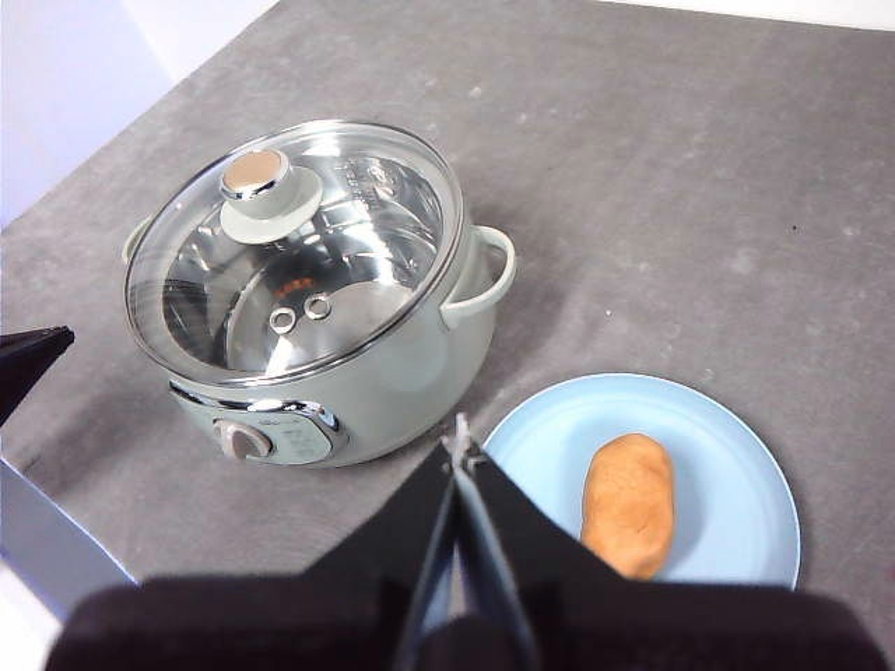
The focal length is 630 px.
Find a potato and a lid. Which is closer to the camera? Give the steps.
Potato: at (629, 485), depth ~ 36.3 cm
Lid: at (358, 210), depth ~ 52.5 cm
Comparison: 36.3 < 52.5
Closer to the camera: potato
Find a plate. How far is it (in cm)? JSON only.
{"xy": [734, 506], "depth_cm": 39.5}
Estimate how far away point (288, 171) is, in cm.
39.0
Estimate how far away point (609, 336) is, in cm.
49.3
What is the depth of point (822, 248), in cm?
49.6
